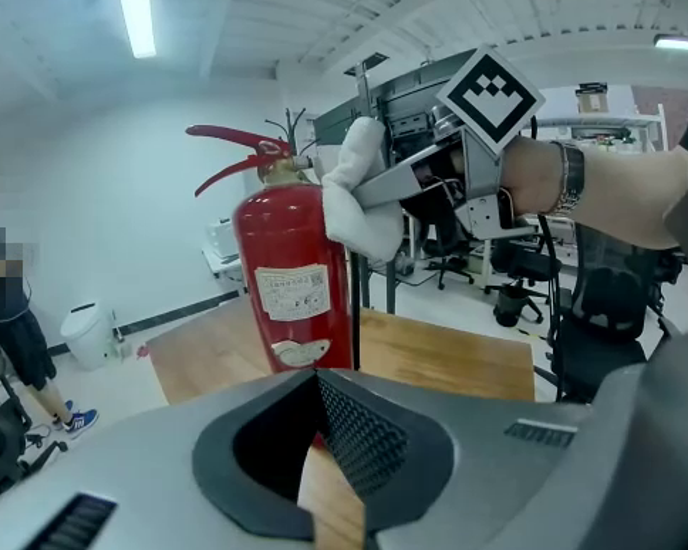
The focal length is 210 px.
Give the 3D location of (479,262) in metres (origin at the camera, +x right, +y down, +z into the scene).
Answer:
(1.617, -0.127, 2.383)

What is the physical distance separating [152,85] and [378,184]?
2.906 metres

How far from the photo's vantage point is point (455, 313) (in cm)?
184.9

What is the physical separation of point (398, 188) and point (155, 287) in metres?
2.627

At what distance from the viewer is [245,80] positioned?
5.913 ft

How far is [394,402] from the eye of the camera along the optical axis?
76 millimetres

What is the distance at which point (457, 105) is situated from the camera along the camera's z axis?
0.412 ft

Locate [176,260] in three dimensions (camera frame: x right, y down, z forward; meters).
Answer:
(-1.790, -0.124, 1.894)

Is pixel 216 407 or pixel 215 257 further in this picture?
pixel 215 257

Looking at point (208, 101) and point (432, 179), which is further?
point (208, 101)

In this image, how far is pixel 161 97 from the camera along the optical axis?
4.236 feet

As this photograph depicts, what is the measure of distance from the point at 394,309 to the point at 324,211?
1.119m

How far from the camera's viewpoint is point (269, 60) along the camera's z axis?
5.934 ft

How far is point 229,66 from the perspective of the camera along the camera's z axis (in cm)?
162.9

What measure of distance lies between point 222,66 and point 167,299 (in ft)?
9.306

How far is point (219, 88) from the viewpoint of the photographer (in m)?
1.657

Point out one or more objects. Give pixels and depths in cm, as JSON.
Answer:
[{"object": "cloth", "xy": [358, 228], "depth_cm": 20.4}, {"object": "extinguisher", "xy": [289, 282], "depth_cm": 20.4}]

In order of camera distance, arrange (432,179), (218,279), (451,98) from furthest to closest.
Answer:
(218,279)
(432,179)
(451,98)
